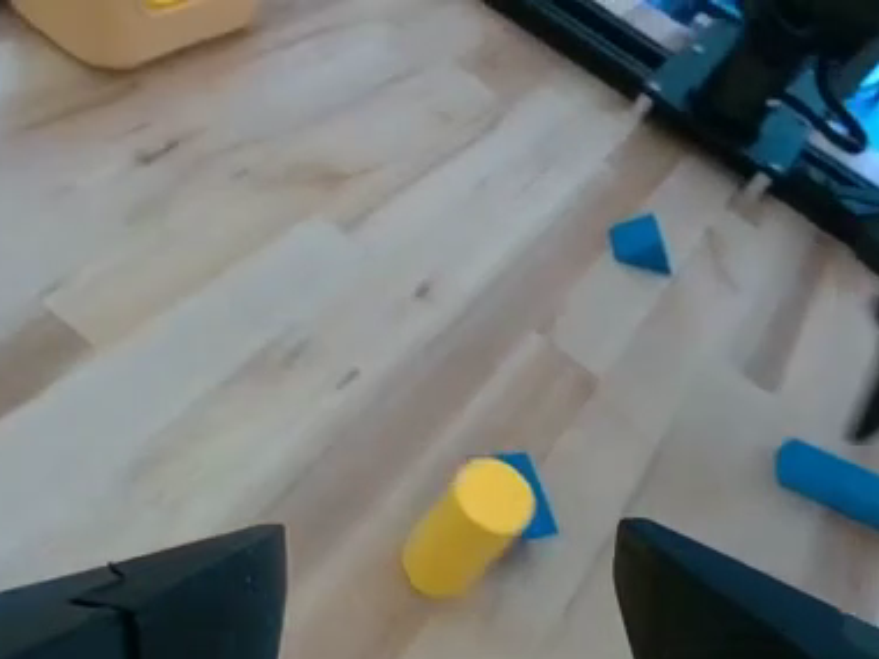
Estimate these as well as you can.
The sideways correction needed to align the end effector with the blue block at 824,476 is 22.3 cm to the right.
The gap from the gripper tips to the yellow cylinder at 474,523 is around 15.0 cm.
Along the gripper's pointing direction, the blue block at 824,476 lies ahead of the fingertips by 26.5 cm.
